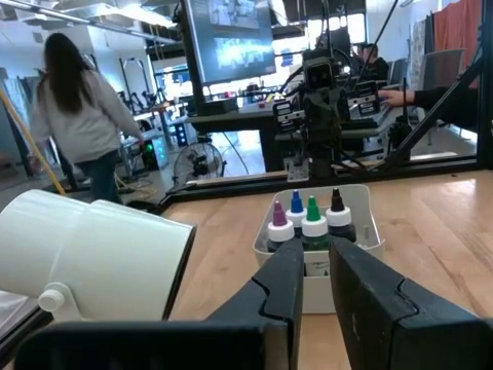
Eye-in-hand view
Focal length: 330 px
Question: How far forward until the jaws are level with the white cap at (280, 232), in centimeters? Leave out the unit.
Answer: 20.4

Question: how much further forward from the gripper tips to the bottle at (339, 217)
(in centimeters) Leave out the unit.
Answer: 23.0

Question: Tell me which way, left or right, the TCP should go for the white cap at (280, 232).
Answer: left

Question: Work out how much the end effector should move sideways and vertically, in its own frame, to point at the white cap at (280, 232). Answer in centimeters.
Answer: left: 1.2 / down: 10.0

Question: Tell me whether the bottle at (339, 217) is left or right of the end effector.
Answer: right

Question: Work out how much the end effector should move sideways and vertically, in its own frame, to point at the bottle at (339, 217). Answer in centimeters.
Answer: right: 5.1 / down: 9.5

